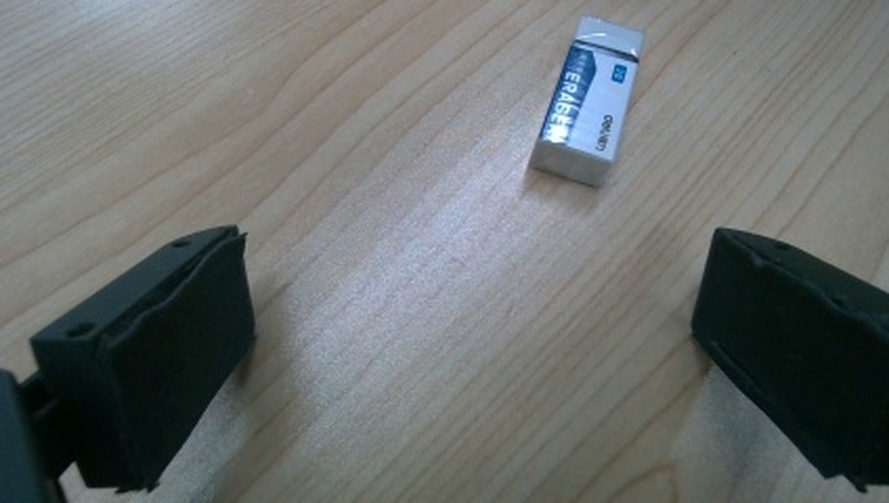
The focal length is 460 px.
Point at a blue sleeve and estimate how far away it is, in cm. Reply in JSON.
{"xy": [586, 99], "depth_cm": 10.6}
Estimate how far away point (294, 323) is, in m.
0.096
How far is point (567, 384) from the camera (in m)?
0.092
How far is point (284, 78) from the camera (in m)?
0.122
